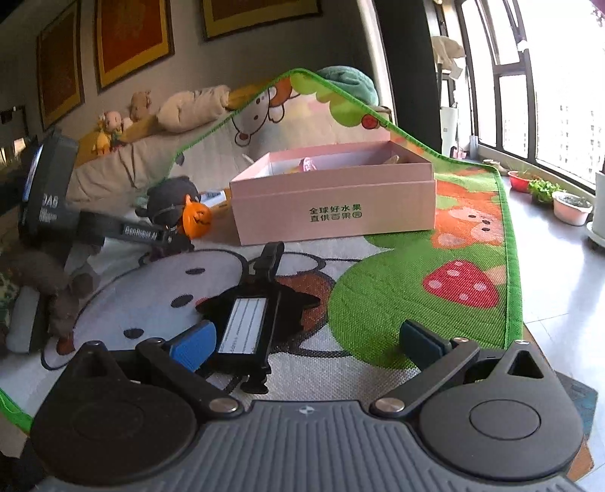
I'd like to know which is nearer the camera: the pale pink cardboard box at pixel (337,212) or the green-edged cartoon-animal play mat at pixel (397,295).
The green-edged cartoon-animal play mat is closest.

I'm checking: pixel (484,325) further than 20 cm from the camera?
nope

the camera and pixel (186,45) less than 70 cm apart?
nope

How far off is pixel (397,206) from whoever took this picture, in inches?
Somewhere near 10.1 in.

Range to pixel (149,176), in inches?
Approximately 55.7 in.

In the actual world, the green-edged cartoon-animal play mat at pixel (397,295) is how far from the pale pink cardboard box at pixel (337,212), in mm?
Best guess: 108 mm.

